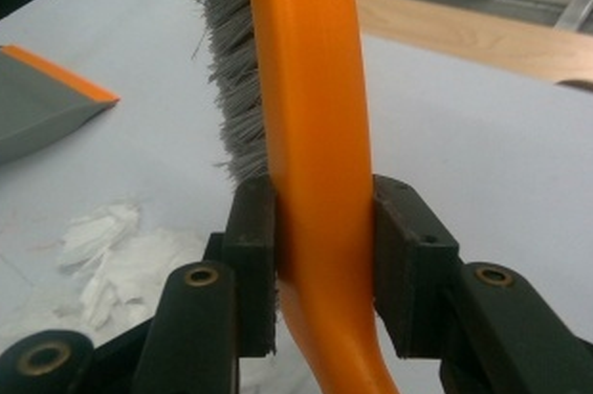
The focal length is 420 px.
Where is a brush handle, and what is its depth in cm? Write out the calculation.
Pixel: (314, 150)
Edges: (278, 194), (371, 181)
Span in the image = √((371 - 278)² + (194 - 181)²) = 94 px
Physical span ≈ 2.1 cm
Distance from the camera = focal length × physical span / span in the image = 420 × 2.1 / 94 = 9.4 cm
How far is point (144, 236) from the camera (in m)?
0.250
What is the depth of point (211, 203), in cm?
25.9
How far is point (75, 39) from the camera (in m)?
0.403
